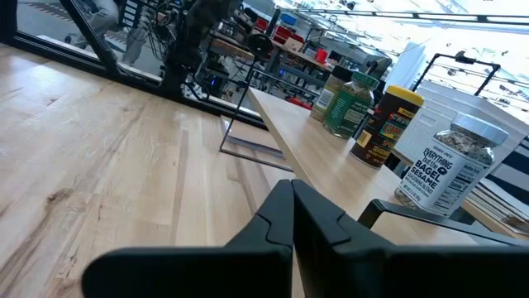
The white lid @ (465, 121), left of the hand or right of it?
right
The yellow lid @ (408, 95) is on the left or the right of the end effector?
right
how far left-right is the green jar @ (353, 102) relative to the hand
13.4 centimetres right
Tell me the distance from the camera to the yellow lid @ (408, 95).
about 34.7 centimetres
